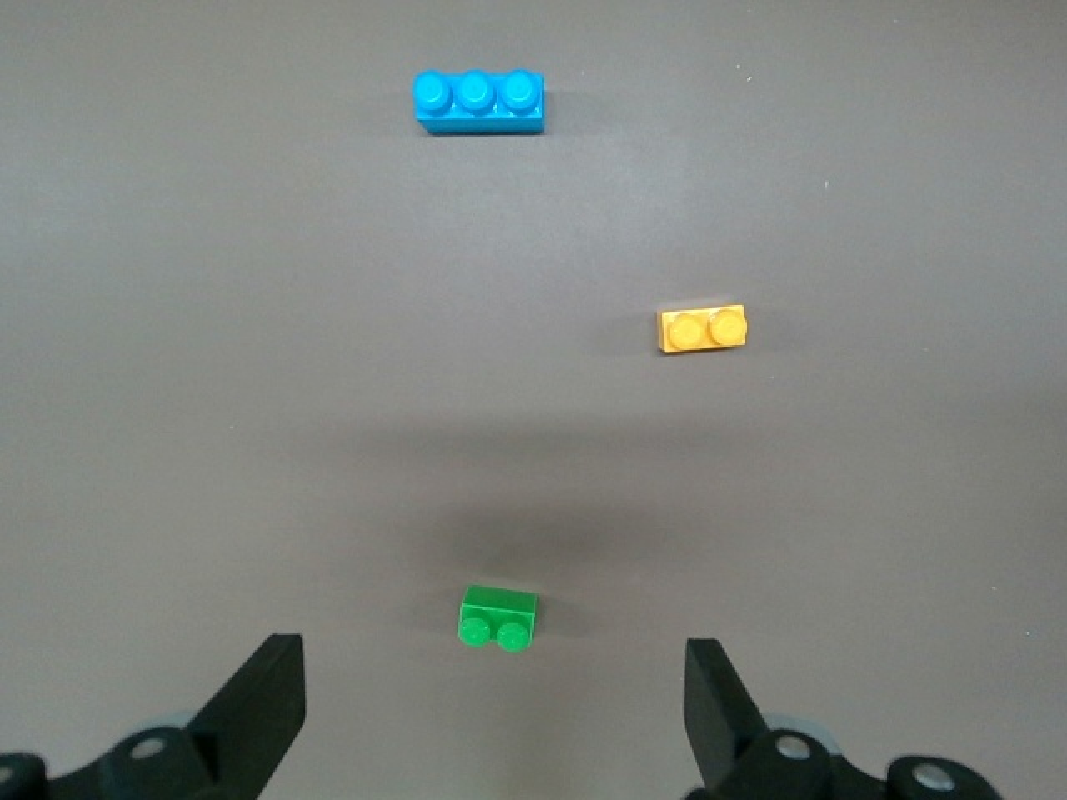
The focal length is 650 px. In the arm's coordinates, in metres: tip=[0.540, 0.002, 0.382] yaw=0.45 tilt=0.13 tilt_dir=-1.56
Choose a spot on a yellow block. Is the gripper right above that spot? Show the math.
Yellow block: pixel (691, 329)
Where the gripper would land: (550, 388)
Offset right in the image ≈ 0.108 m
Offset up in the image ≈ 0.051 m
Image right, in the arm's axes = (cos(yaw), sin(yaw)) = (cos(0.45), sin(0.45)) = (0.900, 0.435)
Image up, in the arm's axes = (-sin(yaw), cos(yaw)) = (-0.435, 0.900)
Move = offset right × image right + offset up × image up = 0.108 × (0.900, 0.435) + 0.051 × (-0.435, 0.900) = (0.075, 0.093) m
Target = tip + move = (0.540, 0.002) + (0.075, 0.093) = (0.615, 0.095) m
Distance to move = √(0.075² + 0.093²) = 0.119 m
Lined up (within 0.02 m)? 0.119 ≥ 0.02, so no
